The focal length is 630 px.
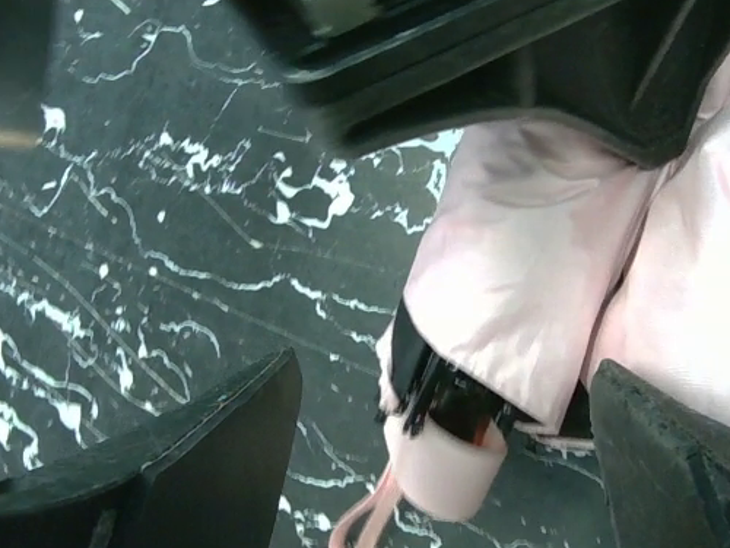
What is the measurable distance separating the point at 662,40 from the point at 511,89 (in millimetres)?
40

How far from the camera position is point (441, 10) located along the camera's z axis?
8.7 cm

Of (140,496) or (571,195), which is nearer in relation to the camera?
(140,496)

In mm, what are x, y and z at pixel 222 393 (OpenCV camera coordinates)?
(-26, 22, 122)

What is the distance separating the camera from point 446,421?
0.575 feet

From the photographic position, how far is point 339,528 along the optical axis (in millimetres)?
254

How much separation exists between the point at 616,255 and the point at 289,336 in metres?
0.16

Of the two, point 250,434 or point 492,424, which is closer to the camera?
point 250,434

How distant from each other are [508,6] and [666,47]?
2.18 inches

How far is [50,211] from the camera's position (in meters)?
0.37

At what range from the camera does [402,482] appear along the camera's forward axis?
7.12 inches

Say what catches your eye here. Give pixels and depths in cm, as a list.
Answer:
- pink handle (443, 466): 17.4 cm

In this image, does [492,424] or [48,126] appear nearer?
[492,424]

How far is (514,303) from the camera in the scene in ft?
0.52

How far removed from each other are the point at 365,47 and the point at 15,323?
0.36 m

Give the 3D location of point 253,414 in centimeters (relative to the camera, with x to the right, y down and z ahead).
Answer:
(-2.1, 2.7, 12.2)

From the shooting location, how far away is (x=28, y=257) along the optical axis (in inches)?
14.82

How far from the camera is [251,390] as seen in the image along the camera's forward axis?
12.3 centimetres
